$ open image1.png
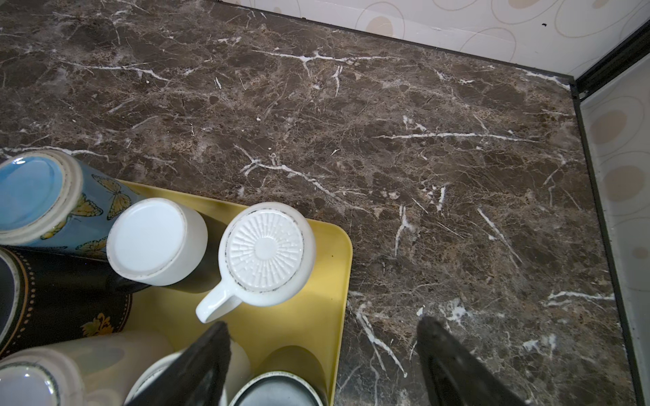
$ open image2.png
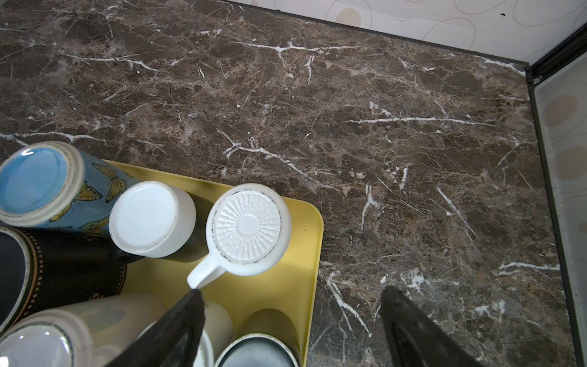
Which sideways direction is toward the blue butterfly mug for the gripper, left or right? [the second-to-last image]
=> left
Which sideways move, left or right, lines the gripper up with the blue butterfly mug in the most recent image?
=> left
